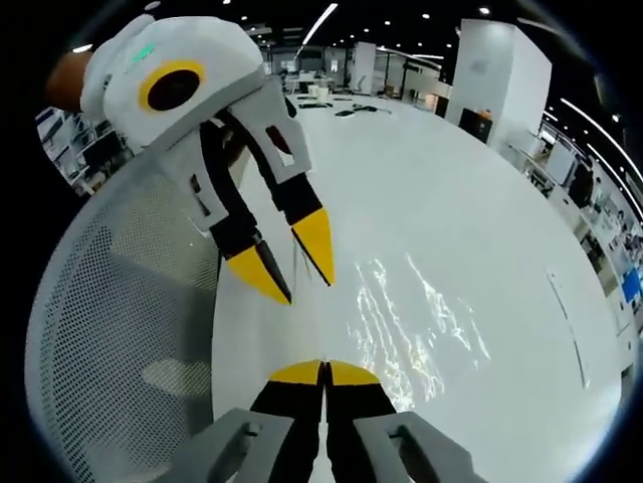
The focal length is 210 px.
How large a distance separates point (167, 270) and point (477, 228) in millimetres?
473

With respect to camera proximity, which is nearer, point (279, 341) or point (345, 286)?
point (279, 341)

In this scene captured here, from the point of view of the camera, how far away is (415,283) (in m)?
0.23

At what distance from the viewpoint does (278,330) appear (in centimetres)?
19.1

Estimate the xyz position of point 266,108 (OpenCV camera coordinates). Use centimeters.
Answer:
(-3.0, -8.2, 9.1)

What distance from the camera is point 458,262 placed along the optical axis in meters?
0.26

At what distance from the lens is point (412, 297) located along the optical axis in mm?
220

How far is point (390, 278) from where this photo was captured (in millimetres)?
235

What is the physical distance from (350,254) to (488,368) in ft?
0.73

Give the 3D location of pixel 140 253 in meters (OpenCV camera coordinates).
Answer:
(-0.188, -0.006, 0.159)

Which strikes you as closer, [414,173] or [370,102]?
[414,173]

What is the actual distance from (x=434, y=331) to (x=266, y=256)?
0.18m

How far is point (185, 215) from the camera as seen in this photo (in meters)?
0.23

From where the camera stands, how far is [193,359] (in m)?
0.16

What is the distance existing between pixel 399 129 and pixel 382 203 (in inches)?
21.63

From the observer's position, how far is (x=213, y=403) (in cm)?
13.9

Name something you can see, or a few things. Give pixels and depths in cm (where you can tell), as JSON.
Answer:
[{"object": "white tabletop", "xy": [472, 211], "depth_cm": 34.2}, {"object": "mesh chair", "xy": [121, 332]}]

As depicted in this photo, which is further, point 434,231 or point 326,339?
point 434,231
